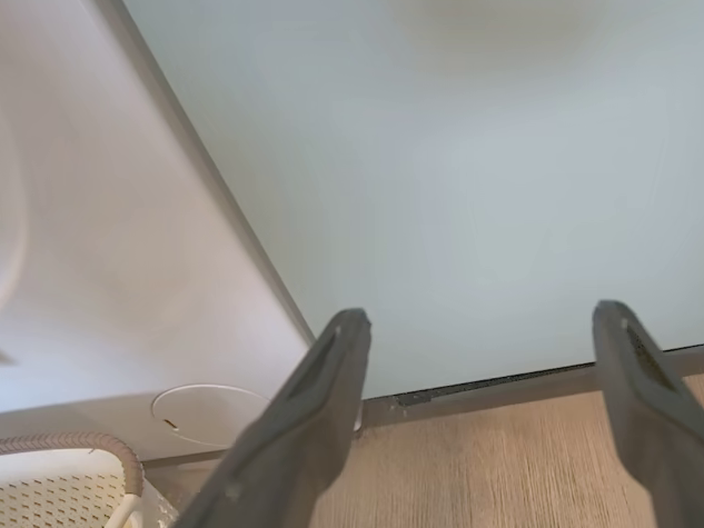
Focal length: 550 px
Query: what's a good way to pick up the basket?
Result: grip it by its handle
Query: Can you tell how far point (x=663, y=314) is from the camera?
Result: 15.4 in
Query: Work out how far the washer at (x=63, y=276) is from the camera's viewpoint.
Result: 15.7 in
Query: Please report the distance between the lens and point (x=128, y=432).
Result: 21.6 in
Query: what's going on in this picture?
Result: two dark gripper fingers reach toward a pale, flat panel above a wood-look floor, with a white appliance and part of a basket off to the left.
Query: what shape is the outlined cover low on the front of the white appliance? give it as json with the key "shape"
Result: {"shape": "round"}
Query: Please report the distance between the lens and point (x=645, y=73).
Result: 10.2 in
